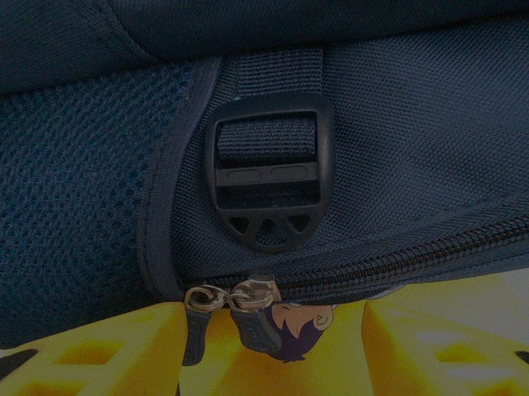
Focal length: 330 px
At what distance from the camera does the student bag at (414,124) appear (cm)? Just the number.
9
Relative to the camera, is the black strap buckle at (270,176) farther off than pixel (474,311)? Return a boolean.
False
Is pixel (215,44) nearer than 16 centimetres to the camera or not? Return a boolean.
True
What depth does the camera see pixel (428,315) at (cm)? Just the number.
8
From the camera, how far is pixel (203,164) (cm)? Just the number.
9
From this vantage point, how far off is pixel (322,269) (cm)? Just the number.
9
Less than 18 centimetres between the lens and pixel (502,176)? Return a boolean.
True
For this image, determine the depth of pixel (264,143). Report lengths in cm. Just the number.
9
